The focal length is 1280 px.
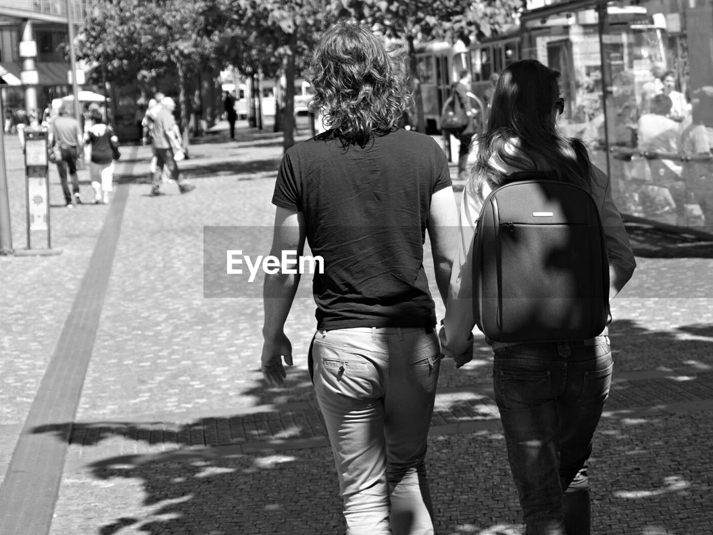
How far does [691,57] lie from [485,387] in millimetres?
6348

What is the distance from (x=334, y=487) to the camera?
5.46m

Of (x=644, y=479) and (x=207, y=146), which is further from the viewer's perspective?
(x=207, y=146)

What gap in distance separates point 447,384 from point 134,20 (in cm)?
3581

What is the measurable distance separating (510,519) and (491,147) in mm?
1856

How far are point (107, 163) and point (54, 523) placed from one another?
16667 millimetres

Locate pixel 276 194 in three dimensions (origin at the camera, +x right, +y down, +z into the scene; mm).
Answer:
(-223, -202, 3546)

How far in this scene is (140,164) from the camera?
33796mm

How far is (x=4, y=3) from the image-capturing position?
7326cm

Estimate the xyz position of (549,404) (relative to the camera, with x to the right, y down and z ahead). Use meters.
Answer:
(0.53, 0.37, 3.51)

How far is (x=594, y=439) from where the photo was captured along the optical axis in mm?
6009

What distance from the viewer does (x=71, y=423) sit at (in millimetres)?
6899

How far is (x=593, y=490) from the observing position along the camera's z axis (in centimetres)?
522

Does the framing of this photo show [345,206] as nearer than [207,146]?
Yes

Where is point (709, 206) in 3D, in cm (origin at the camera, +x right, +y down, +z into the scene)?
(343, -59, 1251)

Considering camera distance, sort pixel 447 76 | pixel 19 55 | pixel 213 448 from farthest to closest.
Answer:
pixel 19 55, pixel 447 76, pixel 213 448

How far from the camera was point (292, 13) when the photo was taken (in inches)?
960

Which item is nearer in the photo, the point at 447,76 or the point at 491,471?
the point at 491,471

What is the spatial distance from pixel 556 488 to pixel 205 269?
9805mm

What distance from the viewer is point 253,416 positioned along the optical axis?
22.6 ft

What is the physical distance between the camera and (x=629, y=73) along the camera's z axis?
14.0m

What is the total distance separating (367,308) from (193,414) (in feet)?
12.1

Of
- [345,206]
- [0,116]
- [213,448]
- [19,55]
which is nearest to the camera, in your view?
[345,206]
